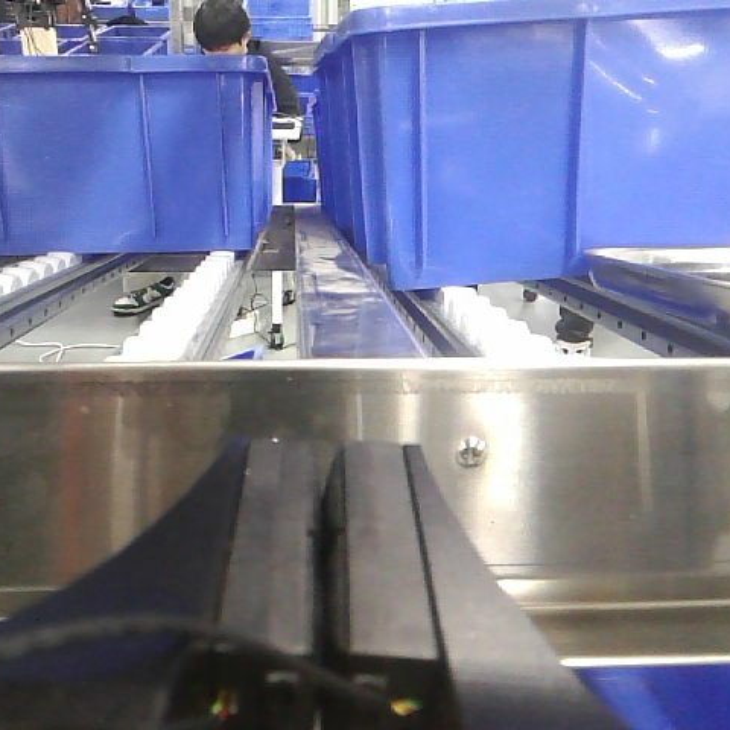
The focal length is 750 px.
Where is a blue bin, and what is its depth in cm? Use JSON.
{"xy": [117, 174], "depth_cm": 68.7}
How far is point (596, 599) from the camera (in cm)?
22.7
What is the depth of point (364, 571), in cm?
8.0
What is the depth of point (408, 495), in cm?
9.5
